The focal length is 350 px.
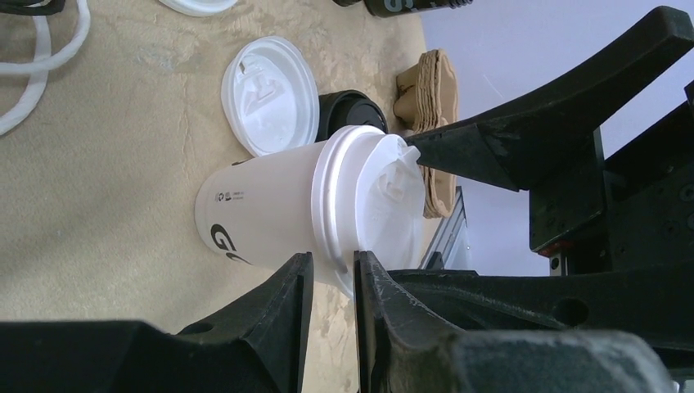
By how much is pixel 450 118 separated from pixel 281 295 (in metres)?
0.456

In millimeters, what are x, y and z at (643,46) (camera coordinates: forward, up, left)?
(125, 55, -105)

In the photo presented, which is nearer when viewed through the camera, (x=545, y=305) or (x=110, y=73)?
(x=545, y=305)

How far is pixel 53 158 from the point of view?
6.09 inches

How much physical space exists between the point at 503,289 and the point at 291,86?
8.84 inches

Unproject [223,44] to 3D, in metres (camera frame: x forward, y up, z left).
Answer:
(0.234, 0.104, 0.087)

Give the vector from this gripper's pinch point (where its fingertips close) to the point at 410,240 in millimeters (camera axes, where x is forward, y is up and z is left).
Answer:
(48, 2, -40)

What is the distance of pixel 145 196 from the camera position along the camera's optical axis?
0.189 m

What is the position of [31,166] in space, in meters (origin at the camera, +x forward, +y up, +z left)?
(0.148, 0.014, 0.137)

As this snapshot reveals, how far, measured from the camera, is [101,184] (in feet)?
0.559

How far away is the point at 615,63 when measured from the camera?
0.438 feet

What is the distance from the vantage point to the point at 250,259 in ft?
0.652

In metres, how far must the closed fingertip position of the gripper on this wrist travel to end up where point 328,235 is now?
0.010

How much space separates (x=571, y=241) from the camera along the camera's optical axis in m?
0.161

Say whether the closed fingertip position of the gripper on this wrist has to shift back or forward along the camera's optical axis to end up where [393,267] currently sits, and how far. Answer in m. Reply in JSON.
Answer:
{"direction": "forward", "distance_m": 0.031}

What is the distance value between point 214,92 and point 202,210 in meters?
0.079

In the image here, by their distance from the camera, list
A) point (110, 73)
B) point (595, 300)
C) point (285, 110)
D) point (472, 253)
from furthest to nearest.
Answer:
point (472, 253) → point (285, 110) → point (110, 73) → point (595, 300)

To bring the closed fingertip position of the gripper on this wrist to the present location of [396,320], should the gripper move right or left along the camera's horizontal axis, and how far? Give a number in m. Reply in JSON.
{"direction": "right", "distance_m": 0.017}

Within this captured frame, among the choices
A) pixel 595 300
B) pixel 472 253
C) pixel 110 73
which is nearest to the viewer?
pixel 595 300

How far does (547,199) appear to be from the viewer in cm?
17.8

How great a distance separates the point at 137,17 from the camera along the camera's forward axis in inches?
7.33

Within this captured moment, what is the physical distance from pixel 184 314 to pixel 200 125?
0.379ft

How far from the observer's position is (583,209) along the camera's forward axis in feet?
0.494

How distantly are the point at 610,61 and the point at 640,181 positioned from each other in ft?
0.165

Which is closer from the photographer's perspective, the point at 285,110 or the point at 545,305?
the point at 545,305

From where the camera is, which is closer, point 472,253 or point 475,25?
point 475,25

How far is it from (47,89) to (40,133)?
0.78 inches
